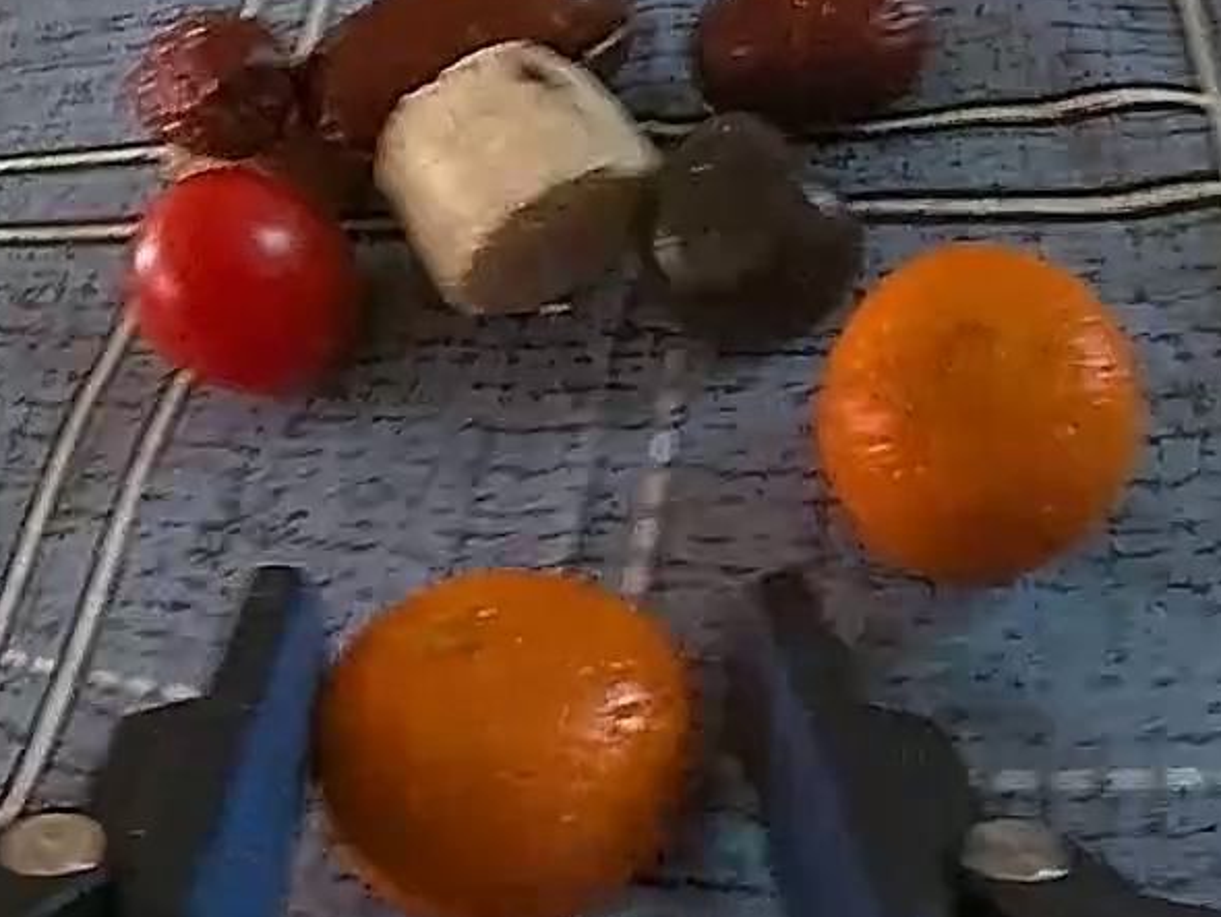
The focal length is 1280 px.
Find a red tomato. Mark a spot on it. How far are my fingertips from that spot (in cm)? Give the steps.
Where the fingertips would meet: at (527, 625), depth ≈ 12.9 cm
Red tomato: at (245, 288), depth ≈ 14.9 cm
Ahead = object depth − fingertip depth = 14.9 − 12.9 = 2.0 cm
Right of the fingertips ≈ -3.3 cm
Down from the fingertips ≈ -3.5 cm
Total distance = √(ahead² + right² + down²) = √(2.0² + (-3.3)² + (-3.5)²) = 5.2 cm
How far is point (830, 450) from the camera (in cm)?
12.0
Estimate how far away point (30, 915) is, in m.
0.07
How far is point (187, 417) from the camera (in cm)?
16.7
